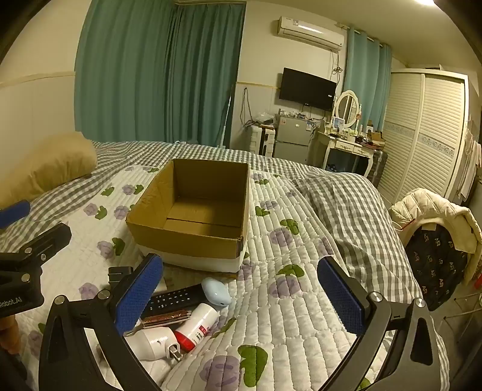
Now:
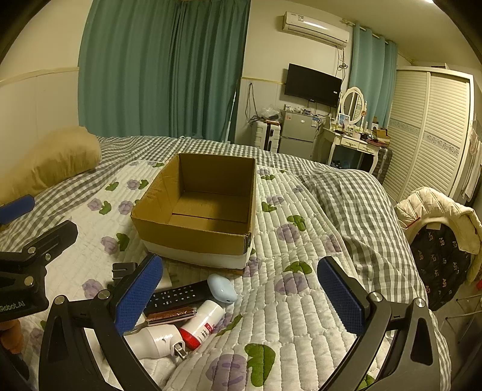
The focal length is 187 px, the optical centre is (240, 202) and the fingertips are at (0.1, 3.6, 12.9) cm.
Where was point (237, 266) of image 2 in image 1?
[231, 270]
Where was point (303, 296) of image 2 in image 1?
[296, 298]
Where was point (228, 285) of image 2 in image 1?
[222, 288]
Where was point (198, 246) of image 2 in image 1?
[192, 250]
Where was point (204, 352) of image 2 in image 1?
[198, 354]
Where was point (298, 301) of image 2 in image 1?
[290, 303]
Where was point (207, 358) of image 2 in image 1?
[201, 359]
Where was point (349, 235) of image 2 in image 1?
[341, 238]
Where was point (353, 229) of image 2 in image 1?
[346, 232]
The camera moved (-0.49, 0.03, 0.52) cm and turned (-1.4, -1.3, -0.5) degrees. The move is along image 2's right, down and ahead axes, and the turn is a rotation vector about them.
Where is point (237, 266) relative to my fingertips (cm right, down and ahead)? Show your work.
Match in image 1: (231, 270)
Lens distortion: small
Corrected for the turn = (231, 270) rotated by (1.4, 1.3, 0.5) degrees = (235, 265)
Shift in x = 235 - 237 = -2 px, too small to triangulate
Estimated depth: about 28.2 cm
Right of the camera: about -0.4 cm
Down from the camera: about 10.2 cm
Offset = (right, down, depth) - fingertips = (-0.4, 10.2, 28.2) - (0.1, 3.6, 12.9) = (-0.5, 6.6, 15.3) cm
Between the fingers? no
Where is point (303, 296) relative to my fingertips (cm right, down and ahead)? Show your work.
Match in image 1: (296, 298)
Lens distortion: too large to triangulate
Estimated depth: about 19.4 cm
Right of the camera: about 7.6 cm
Down from the camera: about 11.3 cm
Offset = (right, down, depth) - fingertips = (7.6, 11.3, 19.4) - (0.1, 3.6, 12.9) = (7.5, 7.7, 6.5) cm
Between the fingers? no
